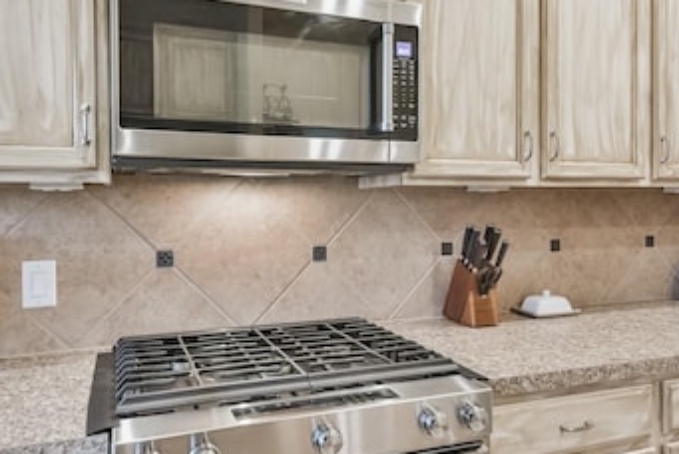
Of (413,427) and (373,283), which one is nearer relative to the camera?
(413,427)

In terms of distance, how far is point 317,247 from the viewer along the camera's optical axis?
199 centimetres

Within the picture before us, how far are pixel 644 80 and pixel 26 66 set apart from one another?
1.86 meters

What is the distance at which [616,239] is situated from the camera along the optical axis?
96.9 inches

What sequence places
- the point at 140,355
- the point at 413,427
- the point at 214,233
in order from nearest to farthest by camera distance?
the point at 413,427 → the point at 140,355 → the point at 214,233

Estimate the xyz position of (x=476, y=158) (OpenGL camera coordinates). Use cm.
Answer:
(41, 21, -184)

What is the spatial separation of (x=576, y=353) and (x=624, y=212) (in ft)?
3.32

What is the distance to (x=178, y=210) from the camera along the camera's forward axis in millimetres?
1816

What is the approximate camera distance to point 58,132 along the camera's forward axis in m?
1.39

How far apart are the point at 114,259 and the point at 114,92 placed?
1.81 ft

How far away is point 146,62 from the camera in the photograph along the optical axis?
1.42m

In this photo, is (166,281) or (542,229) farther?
(542,229)

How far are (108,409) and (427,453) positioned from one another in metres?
0.68

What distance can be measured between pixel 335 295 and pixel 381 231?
0.26 meters

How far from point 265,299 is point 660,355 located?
1.12 m

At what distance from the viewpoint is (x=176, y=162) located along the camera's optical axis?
1454mm

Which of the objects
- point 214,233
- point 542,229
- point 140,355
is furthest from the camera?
point 542,229

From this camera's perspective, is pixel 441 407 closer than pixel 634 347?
Yes

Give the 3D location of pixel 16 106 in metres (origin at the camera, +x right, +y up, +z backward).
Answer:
(-0.73, 0.27, -1.36)

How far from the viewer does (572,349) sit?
1.73 m

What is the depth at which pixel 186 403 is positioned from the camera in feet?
4.13

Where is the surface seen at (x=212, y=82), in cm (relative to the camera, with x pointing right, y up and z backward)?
(-31, 35, -148)

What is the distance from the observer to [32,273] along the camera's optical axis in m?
1.67
